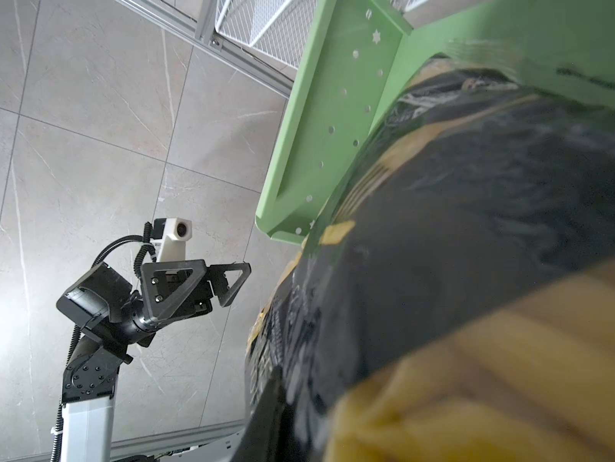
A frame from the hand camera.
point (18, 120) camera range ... 51.6 centimetres
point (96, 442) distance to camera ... 36.6 centimetres
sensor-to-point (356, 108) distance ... 22.8 centimetres
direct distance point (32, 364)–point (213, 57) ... 79.3 centimetres
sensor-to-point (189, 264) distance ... 33.3 centimetres
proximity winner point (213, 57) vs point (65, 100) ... point (65, 100)
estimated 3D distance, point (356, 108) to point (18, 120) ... 67.1 centimetres
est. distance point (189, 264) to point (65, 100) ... 48.9 centimetres
